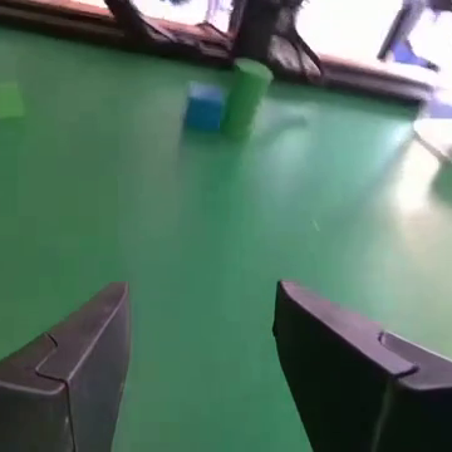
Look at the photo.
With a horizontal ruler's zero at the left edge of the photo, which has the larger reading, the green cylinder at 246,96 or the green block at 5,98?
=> the green cylinder
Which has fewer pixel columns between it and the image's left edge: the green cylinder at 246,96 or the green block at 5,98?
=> the green block
